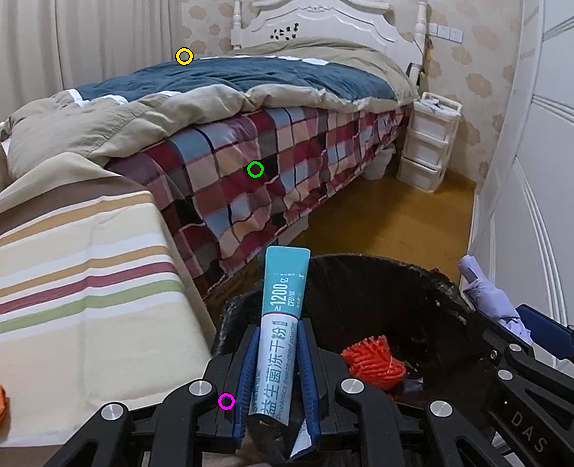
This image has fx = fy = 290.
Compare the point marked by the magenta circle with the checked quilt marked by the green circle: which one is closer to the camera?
the point marked by the magenta circle

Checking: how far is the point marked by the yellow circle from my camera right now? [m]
about 2.092 metres

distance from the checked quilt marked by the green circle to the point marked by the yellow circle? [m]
about 2.179 metres

